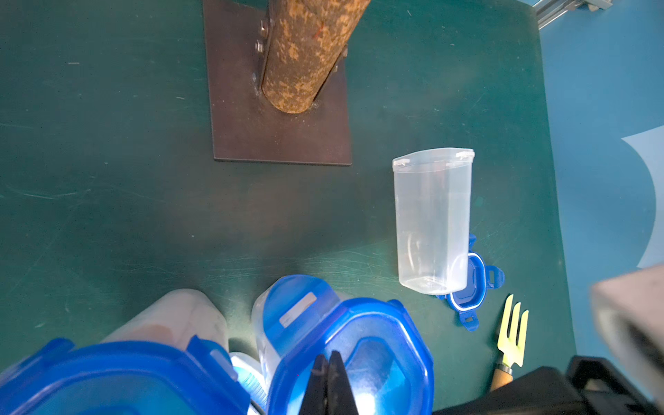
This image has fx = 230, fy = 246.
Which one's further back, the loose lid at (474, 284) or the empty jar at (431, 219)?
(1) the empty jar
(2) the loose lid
2

